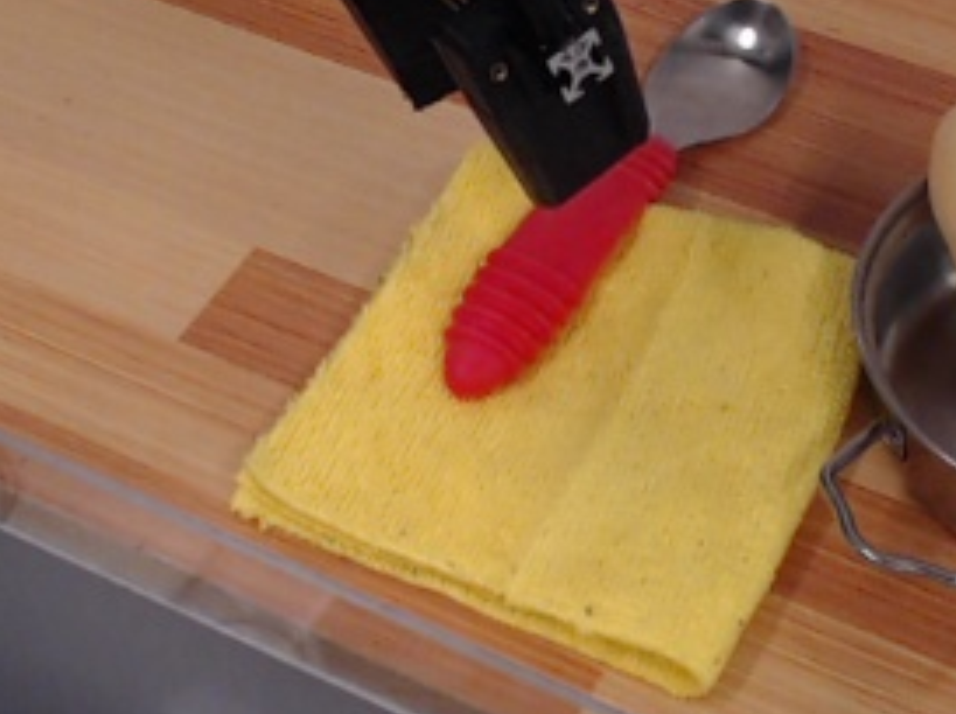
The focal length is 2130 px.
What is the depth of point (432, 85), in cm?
43.7
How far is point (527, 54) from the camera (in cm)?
36.2
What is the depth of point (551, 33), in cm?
35.3
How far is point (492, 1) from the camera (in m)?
0.358
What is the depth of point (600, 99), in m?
0.386
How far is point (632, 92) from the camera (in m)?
0.381
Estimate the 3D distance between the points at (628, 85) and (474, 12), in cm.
3.5
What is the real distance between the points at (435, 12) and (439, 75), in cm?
1.4
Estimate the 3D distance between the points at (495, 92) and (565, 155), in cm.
2.9
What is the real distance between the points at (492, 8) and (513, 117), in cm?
1.9
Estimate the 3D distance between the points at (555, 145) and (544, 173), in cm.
0.8
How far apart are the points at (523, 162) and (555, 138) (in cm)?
0.9
